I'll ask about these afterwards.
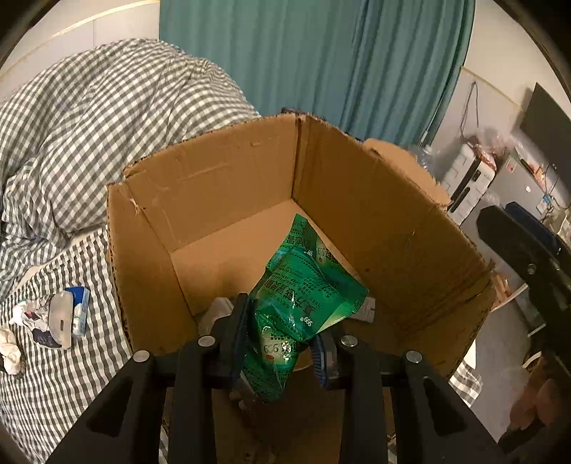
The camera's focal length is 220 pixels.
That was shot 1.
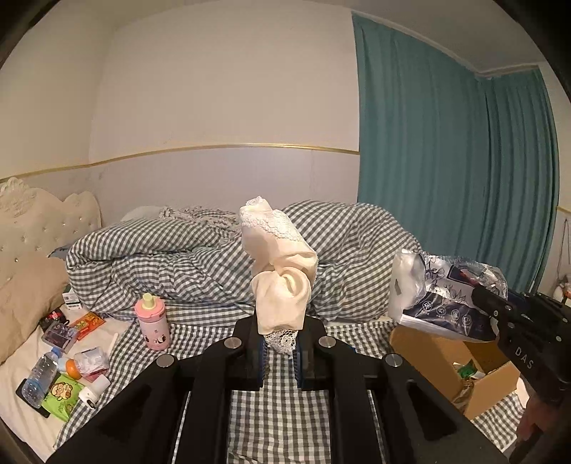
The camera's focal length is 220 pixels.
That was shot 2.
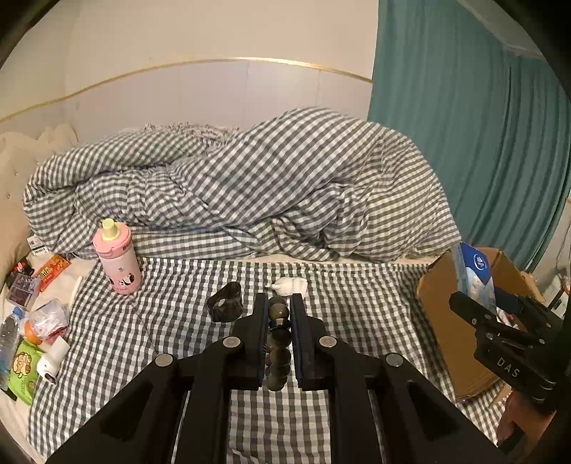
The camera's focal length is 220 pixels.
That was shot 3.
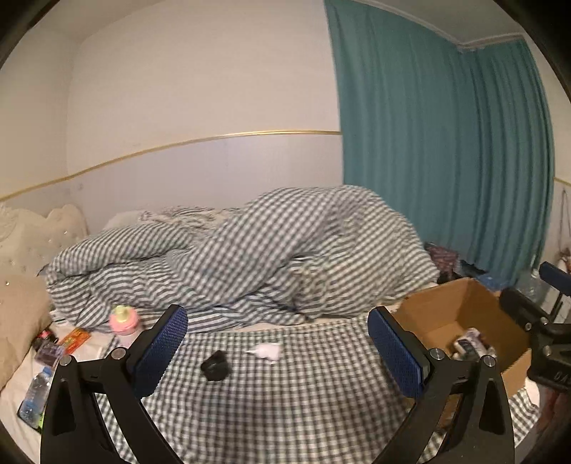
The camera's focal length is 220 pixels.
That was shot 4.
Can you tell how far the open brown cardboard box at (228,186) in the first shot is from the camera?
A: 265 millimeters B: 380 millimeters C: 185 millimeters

A

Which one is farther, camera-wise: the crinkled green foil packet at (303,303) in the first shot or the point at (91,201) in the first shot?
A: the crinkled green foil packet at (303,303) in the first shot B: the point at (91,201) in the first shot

B

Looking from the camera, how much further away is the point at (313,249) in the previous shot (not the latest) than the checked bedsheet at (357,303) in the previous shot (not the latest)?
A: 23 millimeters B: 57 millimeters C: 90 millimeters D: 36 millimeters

C

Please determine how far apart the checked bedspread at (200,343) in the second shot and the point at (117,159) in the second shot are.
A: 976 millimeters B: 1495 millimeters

B

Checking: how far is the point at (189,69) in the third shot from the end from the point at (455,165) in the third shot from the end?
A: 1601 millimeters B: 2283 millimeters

B

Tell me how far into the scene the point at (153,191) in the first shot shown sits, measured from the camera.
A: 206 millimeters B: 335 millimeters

A

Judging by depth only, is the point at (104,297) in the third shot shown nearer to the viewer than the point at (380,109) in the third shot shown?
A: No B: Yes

B

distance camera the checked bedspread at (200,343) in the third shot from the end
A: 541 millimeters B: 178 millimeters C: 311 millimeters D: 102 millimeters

A

